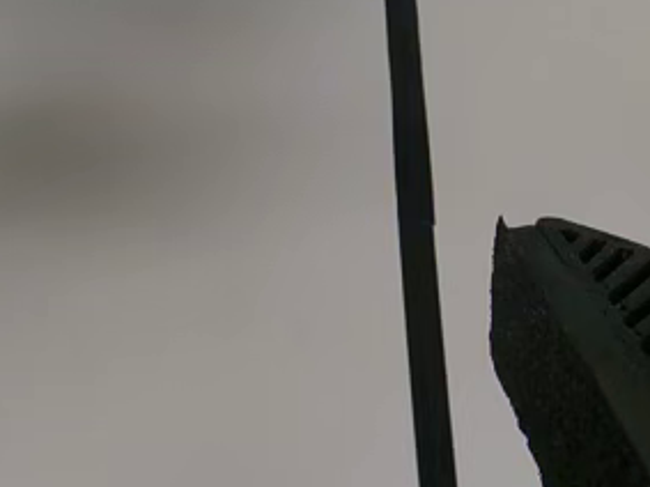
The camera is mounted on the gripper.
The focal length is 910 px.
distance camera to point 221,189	18.5 inches
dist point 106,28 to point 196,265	6.0 inches
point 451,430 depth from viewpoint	17.2 inches
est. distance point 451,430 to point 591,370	14.2 inches
